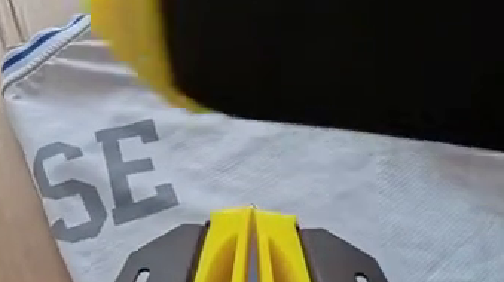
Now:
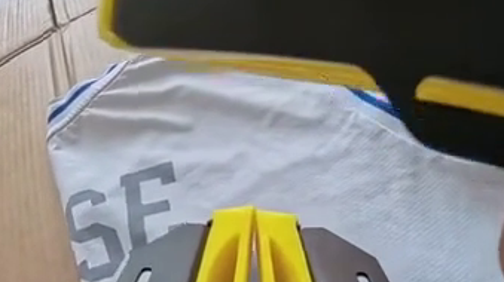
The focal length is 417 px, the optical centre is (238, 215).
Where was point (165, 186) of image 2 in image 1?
[147, 144]
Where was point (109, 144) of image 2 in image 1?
[79, 98]
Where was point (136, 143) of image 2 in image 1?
[110, 98]
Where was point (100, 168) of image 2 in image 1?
[71, 121]
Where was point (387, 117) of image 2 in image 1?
hidden
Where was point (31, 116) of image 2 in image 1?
out of view
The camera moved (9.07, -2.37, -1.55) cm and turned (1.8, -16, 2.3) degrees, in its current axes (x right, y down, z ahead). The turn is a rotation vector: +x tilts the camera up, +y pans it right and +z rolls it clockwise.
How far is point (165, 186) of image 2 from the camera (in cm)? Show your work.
Match in image 1: (147, 144)
Lens distortion: small
Without the rotation = (147, 144) rotated by (-1.8, 16, -2.3) degrees = (263, 160)
Parallax in x = 263 − 165 = 98 px
Pixels from centre = 263 − 238 = 25 px
Depth = (focal length × move right − pixels from centre × move ahead) ÷ parallax = (417 × 9.07 − 25 × (-1.55)) ÷ 98 = (3782.19 − (-38.75)) ÷ 98 = 3820.94 ÷ 98 = 39.0 cm
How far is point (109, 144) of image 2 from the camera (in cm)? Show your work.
Match in image 1: (79, 98)
Lens distortion: too large to triangulate
Estimated depth ≈ 43.0 cm
